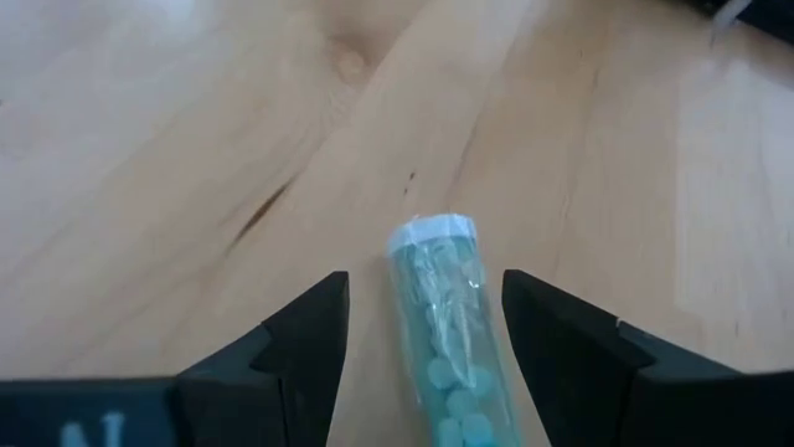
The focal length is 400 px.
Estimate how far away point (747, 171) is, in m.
0.199
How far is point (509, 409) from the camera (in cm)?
11.5
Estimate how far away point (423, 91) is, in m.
0.175
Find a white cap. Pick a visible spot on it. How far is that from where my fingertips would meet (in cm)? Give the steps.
Where the fingertips would meet: pixel (436, 288), depth ≈ 10.9 cm
White cap: pixel (432, 232), depth ≈ 11.7 cm
Forward = object depth − fingertip depth = 11.7 − 10.9 = 0.8 cm
Right of the fingertips ≈ 0.0 cm
Down from the fingertips ≈ -1.5 cm
Distance = √(forward² + right² + down²) = √(0.8² + 0.0² + (-1.5)²) = 1.7 cm
